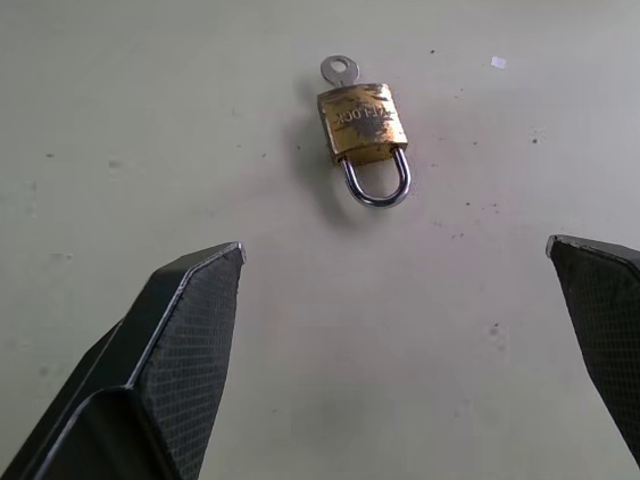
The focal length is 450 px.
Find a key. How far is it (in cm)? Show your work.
Pixel: (337, 71)
Endpoints: (321, 71), (358, 71)
Size in pixels = 358 - 321 = 37 px
Actual size ≈ 1.3 cm
Depth = focal length · actual size / size in pixels = 450 · 1.3 / 37 = 15.8 cm
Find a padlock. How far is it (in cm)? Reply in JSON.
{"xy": [364, 125], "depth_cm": 14.2}
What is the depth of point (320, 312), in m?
0.13
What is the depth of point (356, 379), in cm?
12.0
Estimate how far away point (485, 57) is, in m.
0.17
